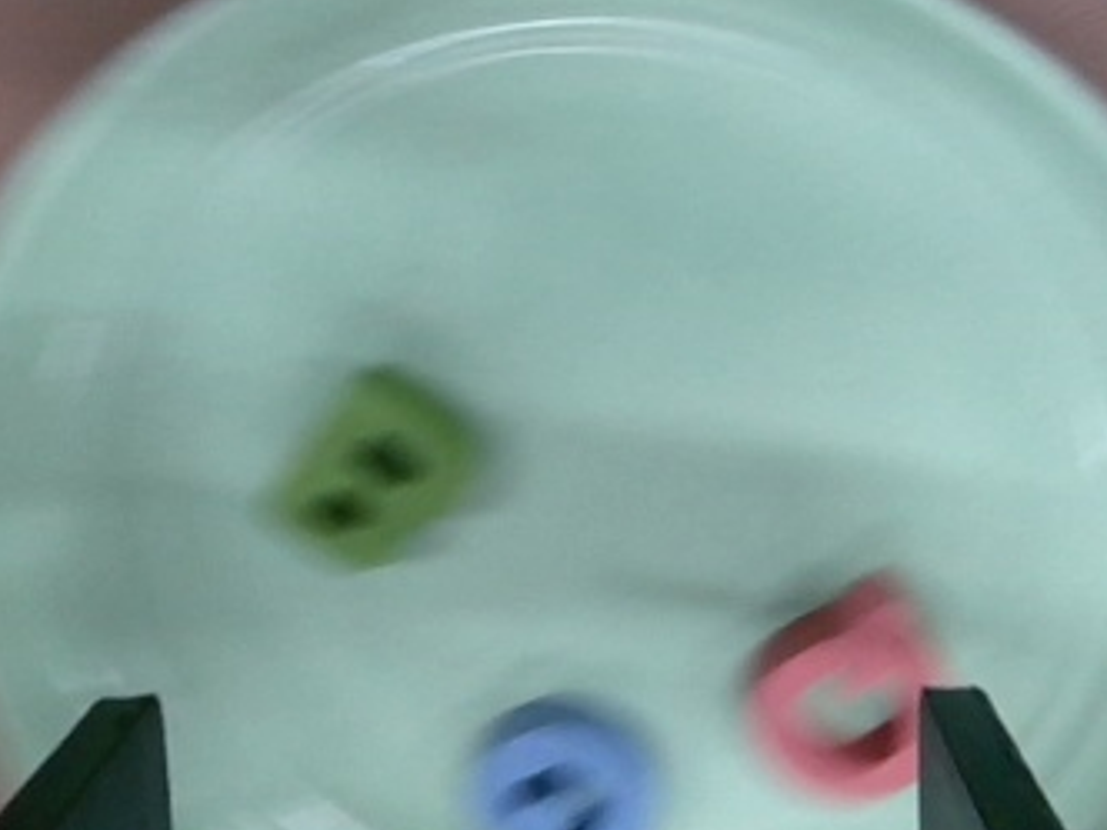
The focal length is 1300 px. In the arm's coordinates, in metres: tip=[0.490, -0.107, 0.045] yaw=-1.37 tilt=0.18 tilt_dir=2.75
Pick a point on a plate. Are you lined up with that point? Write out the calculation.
Plate: at (795, 288)
Where the gripper would land: (586, 538)
Offset right in the image ≈ 0.033 m
Offset up in the image ≈ 0.043 m
Image right, in the arm's axes = (cos(yaw), sin(yaw)) = (cos(-1.37), sin(-1.37)) = (0.199, -0.980)
Image up, in the arm's axes = (-sin(yaw), cos(yaw)) = (0.980, 0.199)
Move = offset right × image right + offset up × image up = 0.033 × (0.199, -0.980) + 0.043 × (0.980, 0.199) = (0.049, -0.024) m
Target = tip + move = (0.490, -0.107) + (0.049, -0.024) = (0.539, -0.131) m
Length of the move = √(0.049² + (-0.024)²) = 0.055 m
Lined up (within 0.02 m)? 0.055 ≥ 0.02, so no
